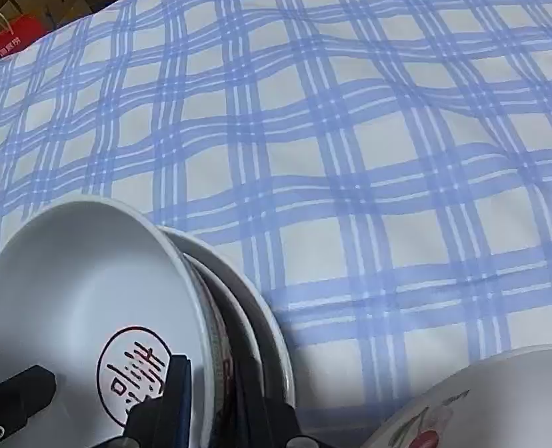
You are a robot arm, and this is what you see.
What depth would a depth sensor at the camera report for the blue-and-white checked cloth at (413, 155)? Answer in millimetres.
206
How far does the camera sit from the red round seal at (132, 372)? Answer in millimetres.
144
Find the depth of the spot at pixel (359, 367). Answer in millimetres.
166
What is the depth value of the spot at pixel (243, 15)? Answer in millimetres.
298
Is the gap between the camera and the spot at pixel (404, 398) smaller than 80 mm?
No
